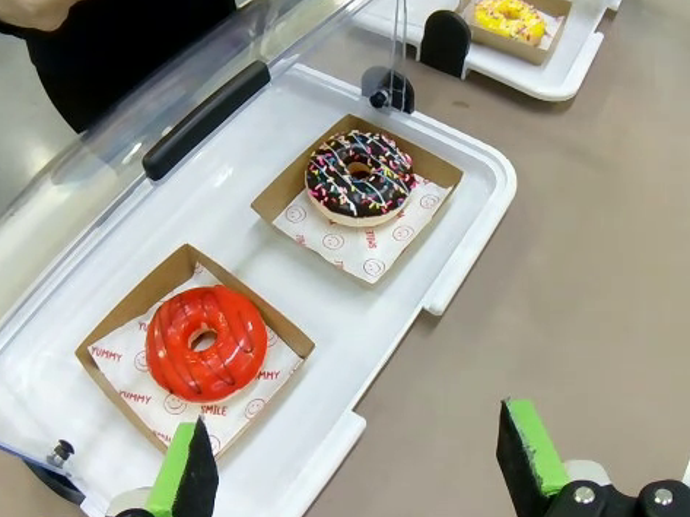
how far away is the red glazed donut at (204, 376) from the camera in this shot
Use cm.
~35.8 cm

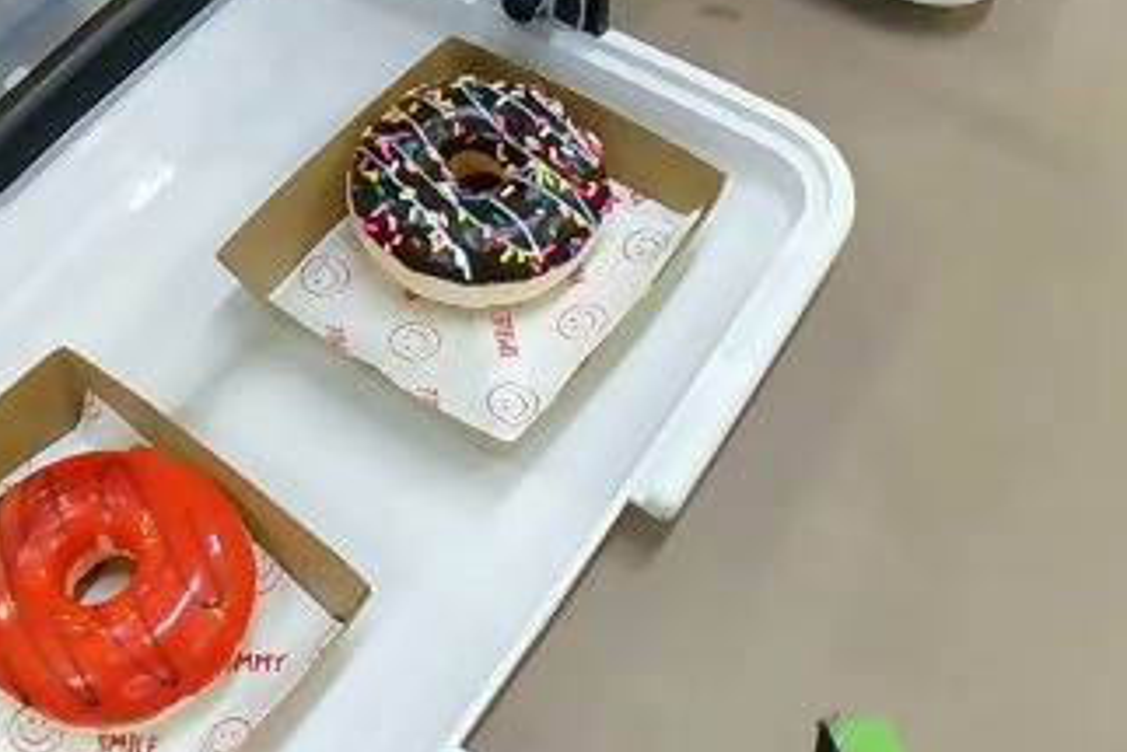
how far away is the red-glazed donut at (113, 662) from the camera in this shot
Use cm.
~35.8 cm

